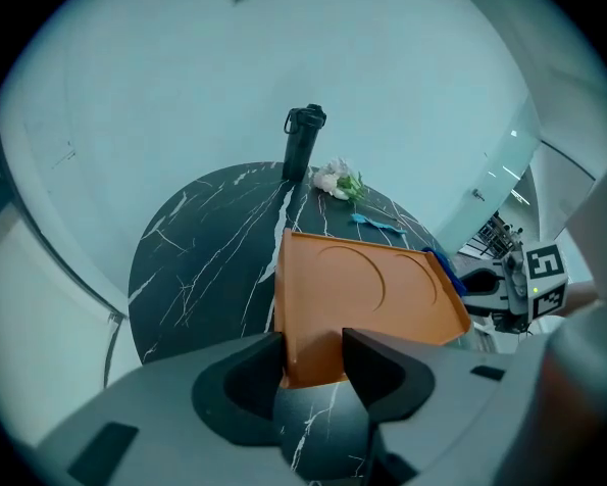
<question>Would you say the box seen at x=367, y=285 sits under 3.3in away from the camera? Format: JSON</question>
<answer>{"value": false}</answer>
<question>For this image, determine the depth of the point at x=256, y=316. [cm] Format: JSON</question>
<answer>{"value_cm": 16.3}</answer>
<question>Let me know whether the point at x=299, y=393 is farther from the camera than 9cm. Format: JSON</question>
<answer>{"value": true}</answer>
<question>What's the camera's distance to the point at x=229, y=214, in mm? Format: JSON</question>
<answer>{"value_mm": 276}</answer>
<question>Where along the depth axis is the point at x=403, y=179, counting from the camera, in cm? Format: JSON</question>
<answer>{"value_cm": 116.7}</answer>
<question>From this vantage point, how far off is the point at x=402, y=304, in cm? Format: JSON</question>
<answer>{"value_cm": 12.6}</answer>
